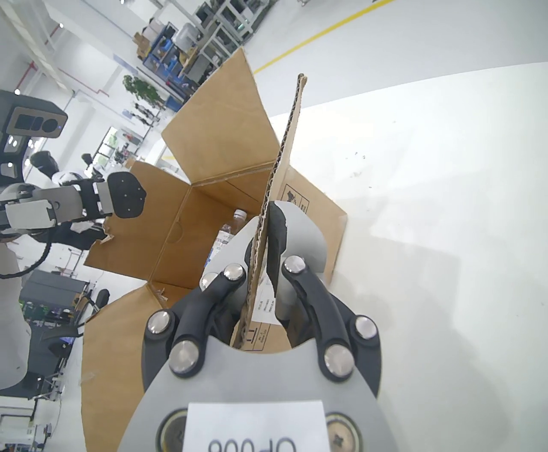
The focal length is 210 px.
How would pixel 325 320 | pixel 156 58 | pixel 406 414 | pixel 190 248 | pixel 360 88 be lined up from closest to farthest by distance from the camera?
pixel 325 320
pixel 406 414
pixel 190 248
pixel 360 88
pixel 156 58

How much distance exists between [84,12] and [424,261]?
703.5 centimetres

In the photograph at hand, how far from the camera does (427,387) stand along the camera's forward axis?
0.19 metres

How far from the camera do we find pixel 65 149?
4.95 m

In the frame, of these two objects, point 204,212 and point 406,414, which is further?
point 204,212

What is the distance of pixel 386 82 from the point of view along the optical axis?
45.94 inches

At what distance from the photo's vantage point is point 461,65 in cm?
87.2

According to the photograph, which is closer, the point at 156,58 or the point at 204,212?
the point at 204,212

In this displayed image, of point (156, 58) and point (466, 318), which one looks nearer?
point (466, 318)

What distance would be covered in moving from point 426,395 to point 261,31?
503.3 cm

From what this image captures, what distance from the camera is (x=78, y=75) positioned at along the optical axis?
487.5 centimetres

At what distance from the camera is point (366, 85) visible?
127.0 cm

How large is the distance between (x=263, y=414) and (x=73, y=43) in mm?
7673

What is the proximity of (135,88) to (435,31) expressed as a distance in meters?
6.39

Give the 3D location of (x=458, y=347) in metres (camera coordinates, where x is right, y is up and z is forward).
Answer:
(0.189, -0.127, 0.182)

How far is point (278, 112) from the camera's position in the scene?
1958mm

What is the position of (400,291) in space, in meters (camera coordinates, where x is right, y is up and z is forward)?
(0.161, -0.088, 0.240)

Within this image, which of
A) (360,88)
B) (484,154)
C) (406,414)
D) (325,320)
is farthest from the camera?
(360,88)

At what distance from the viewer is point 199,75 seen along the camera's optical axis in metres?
4.62

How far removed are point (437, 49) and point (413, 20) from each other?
414 millimetres

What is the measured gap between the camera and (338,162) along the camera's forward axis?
0.39 metres

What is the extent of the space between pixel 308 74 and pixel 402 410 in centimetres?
225.9

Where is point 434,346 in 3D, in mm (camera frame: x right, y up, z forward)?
(174, -133, 196)
